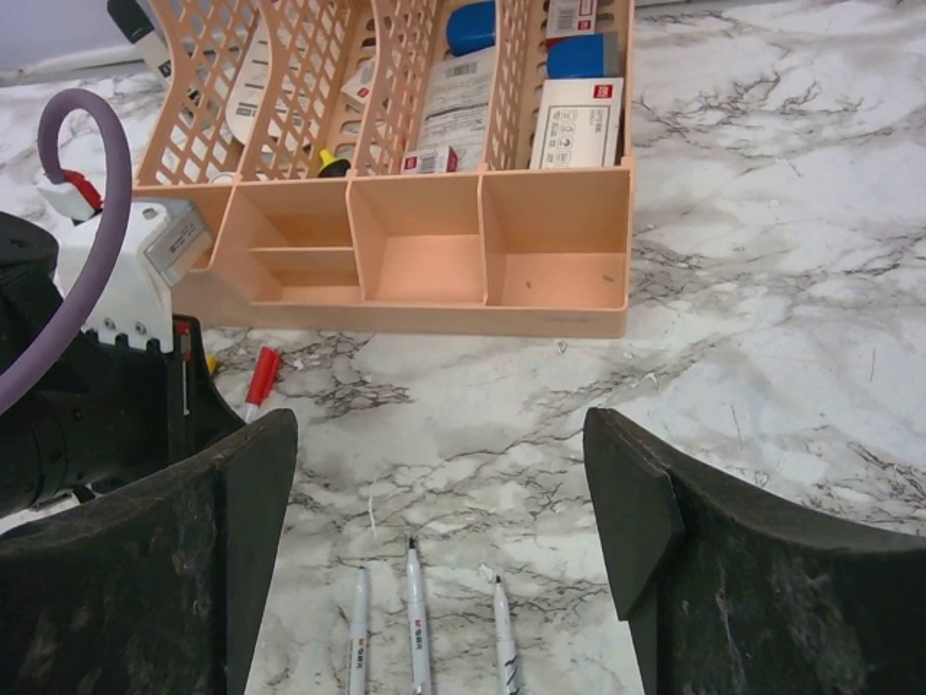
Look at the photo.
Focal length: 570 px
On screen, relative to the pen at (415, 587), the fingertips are higher.
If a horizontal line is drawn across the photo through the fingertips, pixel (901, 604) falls below it.
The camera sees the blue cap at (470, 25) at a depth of 454 millimetres.
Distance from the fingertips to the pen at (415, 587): 213 millimetres.
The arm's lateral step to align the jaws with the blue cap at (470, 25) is 17 millimetres right.
